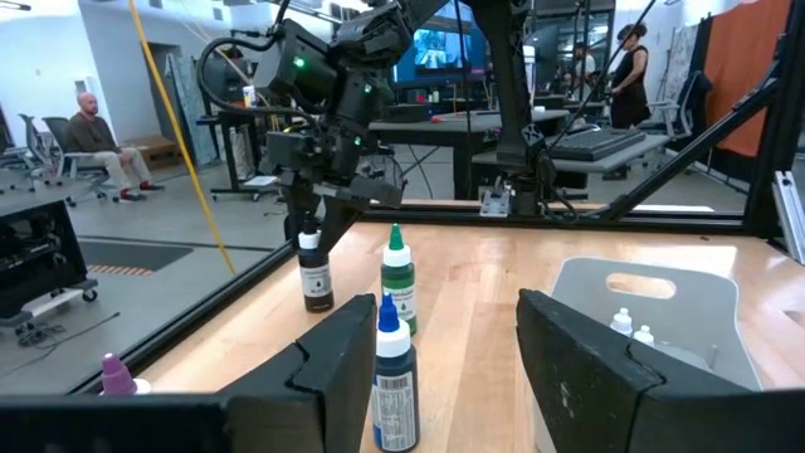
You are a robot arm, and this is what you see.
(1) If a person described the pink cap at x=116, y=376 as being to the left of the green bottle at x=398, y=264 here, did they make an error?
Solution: no
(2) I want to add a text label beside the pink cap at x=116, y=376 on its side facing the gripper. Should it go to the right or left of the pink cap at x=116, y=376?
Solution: right
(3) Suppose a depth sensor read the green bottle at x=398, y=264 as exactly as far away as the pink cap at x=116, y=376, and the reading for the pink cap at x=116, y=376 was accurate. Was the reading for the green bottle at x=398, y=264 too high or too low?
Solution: too low
